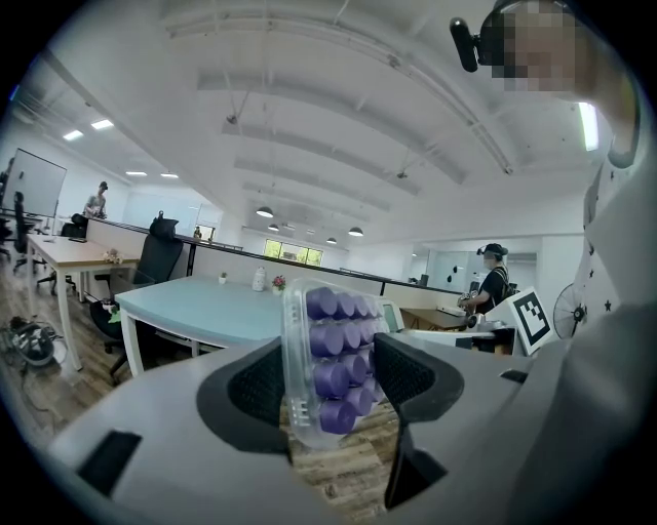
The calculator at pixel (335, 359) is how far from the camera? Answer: ~79 millimeters
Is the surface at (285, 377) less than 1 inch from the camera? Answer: no
